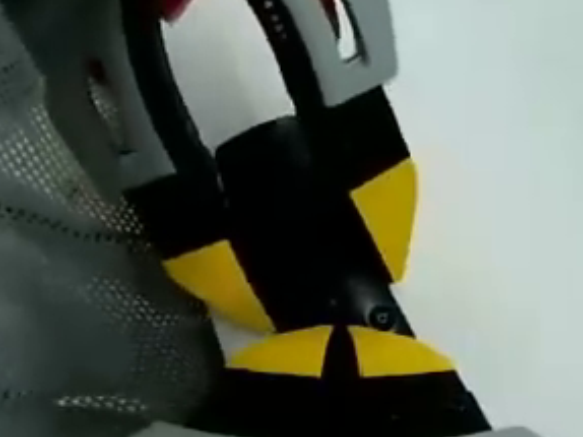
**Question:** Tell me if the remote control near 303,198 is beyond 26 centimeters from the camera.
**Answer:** No

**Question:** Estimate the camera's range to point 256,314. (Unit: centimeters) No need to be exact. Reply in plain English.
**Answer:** Along the camera's viewing axis, point 256,314 is 13 centimeters out.

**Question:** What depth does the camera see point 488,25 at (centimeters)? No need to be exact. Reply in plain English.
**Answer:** Measured from the camera, point 488,25 is 18 centimeters away.

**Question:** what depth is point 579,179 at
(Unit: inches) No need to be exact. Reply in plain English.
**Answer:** The z-distance from the camera to point 579,179 is 6 inches.

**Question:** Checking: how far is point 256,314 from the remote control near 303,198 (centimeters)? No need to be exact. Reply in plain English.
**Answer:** As the crow flies, point 256,314 to the remote control near 303,198 is 4 centimeters.

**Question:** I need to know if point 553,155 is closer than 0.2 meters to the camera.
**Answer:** Yes

